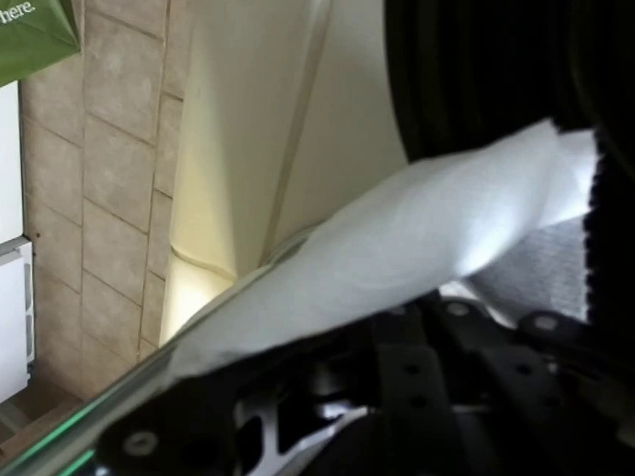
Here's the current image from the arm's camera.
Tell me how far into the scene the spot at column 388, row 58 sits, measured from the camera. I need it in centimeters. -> 16.2
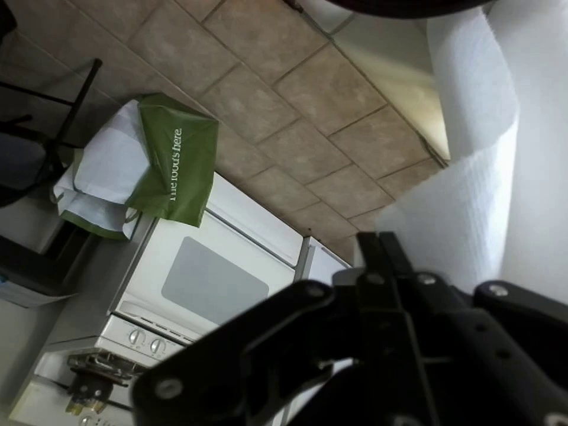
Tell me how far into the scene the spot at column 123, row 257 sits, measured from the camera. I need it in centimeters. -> 178.0
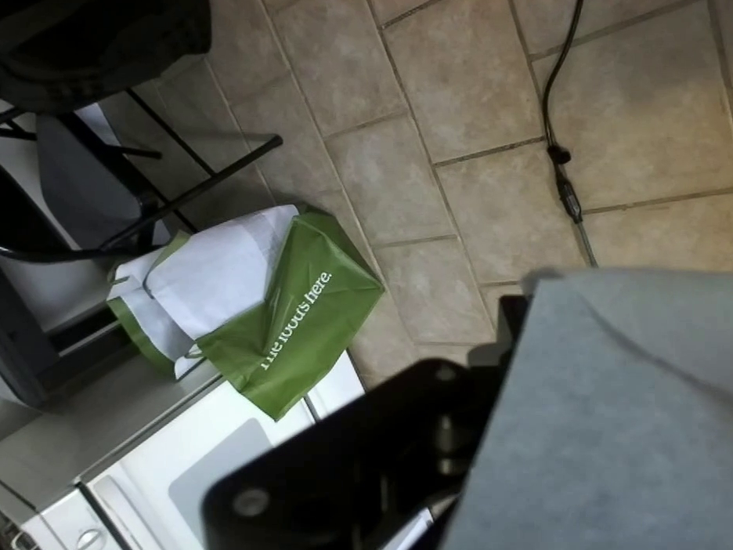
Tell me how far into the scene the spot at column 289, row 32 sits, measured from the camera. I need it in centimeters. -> 138.9
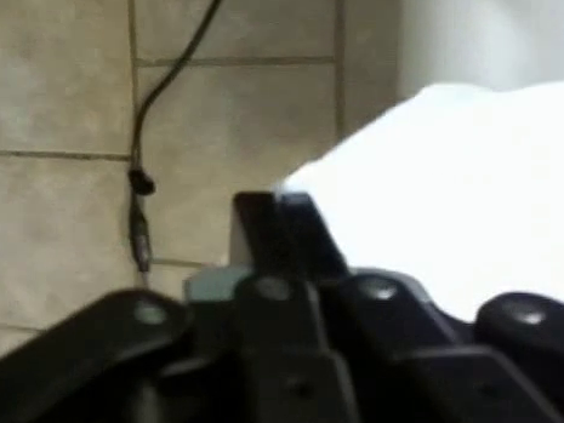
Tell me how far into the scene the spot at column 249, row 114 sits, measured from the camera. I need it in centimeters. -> 128.3
